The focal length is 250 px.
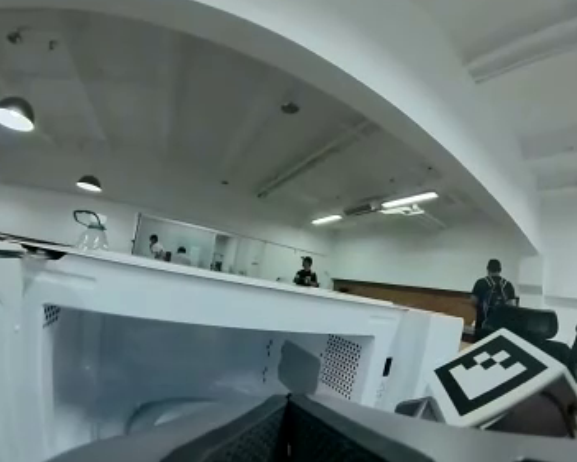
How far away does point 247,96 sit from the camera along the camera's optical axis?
3037 mm

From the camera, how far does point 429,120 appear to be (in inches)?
63.42

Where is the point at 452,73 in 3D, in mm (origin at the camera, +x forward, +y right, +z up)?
(1988, 1549, 1553)

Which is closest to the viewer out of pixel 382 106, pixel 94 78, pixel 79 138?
pixel 382 106

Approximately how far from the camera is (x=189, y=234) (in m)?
5.05

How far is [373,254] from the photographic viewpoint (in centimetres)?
523.1

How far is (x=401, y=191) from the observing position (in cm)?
446.3

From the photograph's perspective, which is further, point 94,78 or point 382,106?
point 94,78

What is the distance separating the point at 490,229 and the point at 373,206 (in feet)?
7.18

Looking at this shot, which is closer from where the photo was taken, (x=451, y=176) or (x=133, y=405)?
(x=133, y=405)

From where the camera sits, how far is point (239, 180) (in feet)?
17.11

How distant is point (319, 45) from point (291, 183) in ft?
12.46

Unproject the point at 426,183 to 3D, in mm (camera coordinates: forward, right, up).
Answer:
(4033, 2375, 873)

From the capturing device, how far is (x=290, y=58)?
1212 millimetres

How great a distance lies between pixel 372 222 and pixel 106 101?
5.45m

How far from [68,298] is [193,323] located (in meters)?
0.08

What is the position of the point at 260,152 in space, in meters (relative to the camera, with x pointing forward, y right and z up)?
(4.206, -0.469, 1.356)

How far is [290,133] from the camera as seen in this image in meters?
3.66

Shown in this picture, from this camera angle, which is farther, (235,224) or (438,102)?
(235,224)

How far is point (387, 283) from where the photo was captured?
484.3cm

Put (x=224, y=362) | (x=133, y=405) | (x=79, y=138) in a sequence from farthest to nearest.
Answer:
(x=79, y=138) > (x=224, y=362) > (x=133, y=405)

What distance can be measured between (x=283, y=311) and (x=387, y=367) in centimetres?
15.6

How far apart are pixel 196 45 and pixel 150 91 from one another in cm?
112.2
